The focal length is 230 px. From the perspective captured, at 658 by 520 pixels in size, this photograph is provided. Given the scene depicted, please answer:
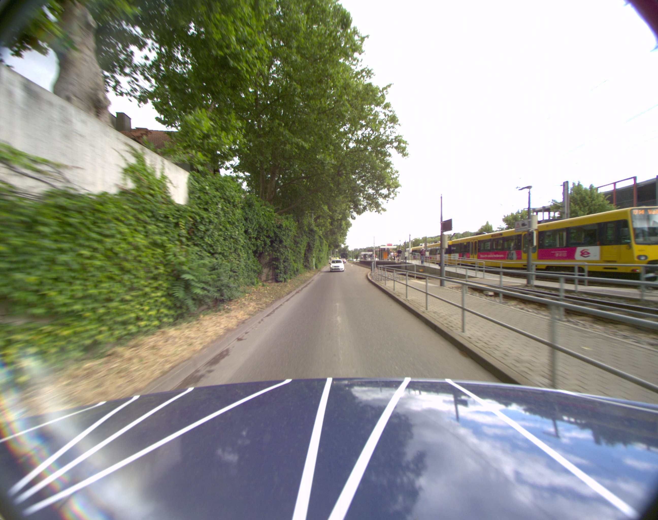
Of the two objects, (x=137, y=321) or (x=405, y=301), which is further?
(x=405, y=301)

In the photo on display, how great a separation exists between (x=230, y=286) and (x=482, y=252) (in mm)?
23498

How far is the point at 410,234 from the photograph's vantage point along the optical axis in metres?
52.1

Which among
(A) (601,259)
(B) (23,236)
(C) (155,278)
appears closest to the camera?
(B) (23,236)

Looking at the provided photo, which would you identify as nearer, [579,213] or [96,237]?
[96,237]

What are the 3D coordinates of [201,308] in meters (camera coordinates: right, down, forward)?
(-3.07, 1.09, 5.50)

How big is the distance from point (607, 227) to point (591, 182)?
25119mm

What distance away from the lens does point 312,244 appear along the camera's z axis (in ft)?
77.6

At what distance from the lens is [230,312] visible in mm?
6689

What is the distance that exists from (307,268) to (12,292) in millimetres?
21655

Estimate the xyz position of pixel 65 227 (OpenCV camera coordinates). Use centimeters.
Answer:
(-333, -44, 291)

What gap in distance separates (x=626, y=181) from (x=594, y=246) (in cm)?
3501

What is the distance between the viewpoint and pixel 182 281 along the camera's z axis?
463cm

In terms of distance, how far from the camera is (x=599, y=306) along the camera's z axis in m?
6.23

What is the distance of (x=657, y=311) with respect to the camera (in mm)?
5778

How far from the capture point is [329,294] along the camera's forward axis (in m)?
10.9

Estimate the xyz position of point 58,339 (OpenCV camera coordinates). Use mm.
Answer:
(-3322, 930, 2818)

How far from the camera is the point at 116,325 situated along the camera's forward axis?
3.52m

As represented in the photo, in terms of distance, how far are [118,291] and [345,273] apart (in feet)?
74.3

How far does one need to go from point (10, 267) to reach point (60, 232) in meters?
0.65

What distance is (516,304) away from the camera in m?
7.13

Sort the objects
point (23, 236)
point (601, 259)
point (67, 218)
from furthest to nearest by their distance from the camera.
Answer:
point (601, 259) > point (67, 218) > point (23, 236)

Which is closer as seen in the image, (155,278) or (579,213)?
(155,278)
